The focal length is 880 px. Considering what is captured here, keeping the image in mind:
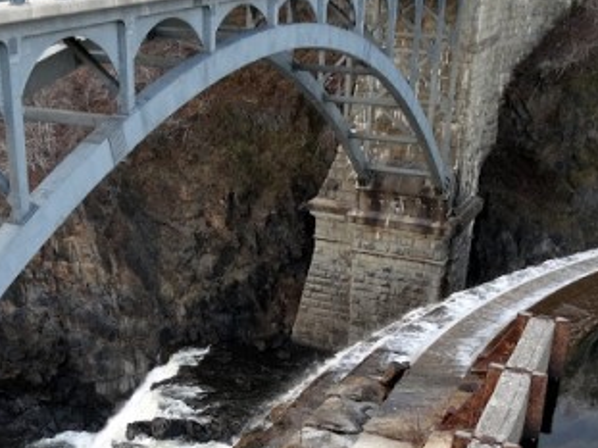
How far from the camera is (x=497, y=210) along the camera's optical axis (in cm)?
2584

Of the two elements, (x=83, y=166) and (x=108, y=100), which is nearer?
(x=83, y=166)

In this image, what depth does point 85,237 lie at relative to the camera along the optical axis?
23.1 m

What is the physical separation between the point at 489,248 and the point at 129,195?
1034 cm

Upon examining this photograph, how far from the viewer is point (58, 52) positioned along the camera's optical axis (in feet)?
34.2

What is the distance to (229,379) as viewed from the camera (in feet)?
72.2

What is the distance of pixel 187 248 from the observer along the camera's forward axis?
2440cm

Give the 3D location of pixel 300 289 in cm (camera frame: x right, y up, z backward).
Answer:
(4, -188, -2520)

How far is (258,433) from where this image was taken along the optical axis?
11.6 metres

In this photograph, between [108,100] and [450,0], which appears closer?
[450,0]

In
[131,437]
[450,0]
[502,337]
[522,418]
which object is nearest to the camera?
[522,418]

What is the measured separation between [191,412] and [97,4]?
498 inches

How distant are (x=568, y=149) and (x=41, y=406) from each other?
1641 centimetres

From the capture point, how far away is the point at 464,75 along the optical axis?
2241 cm

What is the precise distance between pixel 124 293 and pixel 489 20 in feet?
37.9

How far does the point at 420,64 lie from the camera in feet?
71.8

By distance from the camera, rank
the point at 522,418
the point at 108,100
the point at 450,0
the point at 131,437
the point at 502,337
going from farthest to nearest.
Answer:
1. the point at 108,100
2. the point at 450,0
3. the point at 131,437
4. the point at 502,337
5. the point at 522,418

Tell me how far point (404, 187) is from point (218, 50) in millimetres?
10987

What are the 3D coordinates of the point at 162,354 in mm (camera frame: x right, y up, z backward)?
(-3691, -3531, -23430)

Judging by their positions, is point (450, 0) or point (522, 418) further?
point (450, 0)

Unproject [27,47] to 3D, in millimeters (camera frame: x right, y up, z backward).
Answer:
(-2650, 1723, -8602)

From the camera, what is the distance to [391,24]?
58.0 ft

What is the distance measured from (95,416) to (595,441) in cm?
1446
